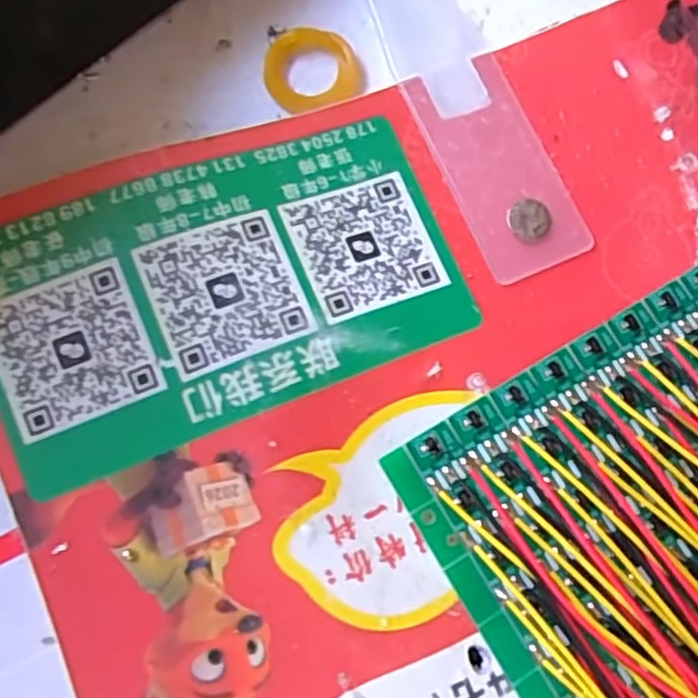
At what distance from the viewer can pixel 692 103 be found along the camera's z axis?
136 mm

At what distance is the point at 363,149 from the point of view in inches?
5.12

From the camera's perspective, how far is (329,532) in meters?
0.111

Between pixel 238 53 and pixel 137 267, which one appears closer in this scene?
pixel 137 267

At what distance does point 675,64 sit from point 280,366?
99mm

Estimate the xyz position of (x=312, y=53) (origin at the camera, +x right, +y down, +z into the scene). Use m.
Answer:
(-0.007, -0.059, 0.138)

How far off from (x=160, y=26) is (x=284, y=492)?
0.315 feet

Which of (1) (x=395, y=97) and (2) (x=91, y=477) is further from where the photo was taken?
(1) (x=395, y=97)

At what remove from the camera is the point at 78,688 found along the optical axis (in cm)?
10.5

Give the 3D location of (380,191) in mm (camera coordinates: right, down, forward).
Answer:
(6, -29, 129)

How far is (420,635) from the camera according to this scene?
0.357 feet

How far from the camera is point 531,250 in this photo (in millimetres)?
128

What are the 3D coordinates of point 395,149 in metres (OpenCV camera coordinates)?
(0.009, -0.038, 0.131)

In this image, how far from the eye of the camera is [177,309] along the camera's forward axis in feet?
0.377

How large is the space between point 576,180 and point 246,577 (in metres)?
0.094

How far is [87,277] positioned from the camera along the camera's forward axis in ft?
0.376

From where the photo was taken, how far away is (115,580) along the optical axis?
109mm

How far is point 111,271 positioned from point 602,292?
88 millimetres

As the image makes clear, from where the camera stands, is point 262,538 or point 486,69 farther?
point 486,69

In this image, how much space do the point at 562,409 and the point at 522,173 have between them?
46 mm

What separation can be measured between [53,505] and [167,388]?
0.083ft
